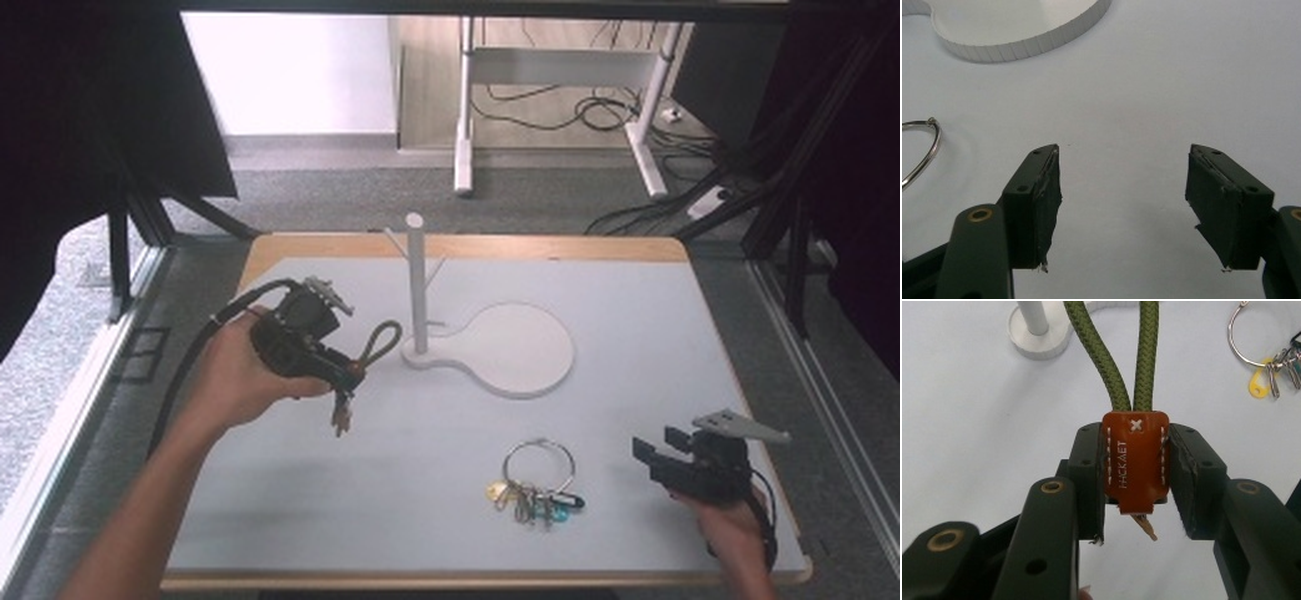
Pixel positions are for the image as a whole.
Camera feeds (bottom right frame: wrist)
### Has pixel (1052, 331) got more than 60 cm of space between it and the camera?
no

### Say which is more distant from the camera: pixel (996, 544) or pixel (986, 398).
pixel (986, 398)

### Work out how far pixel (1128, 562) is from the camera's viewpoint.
25.2 cm

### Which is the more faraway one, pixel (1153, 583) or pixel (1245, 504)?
pixel (1153, 583)

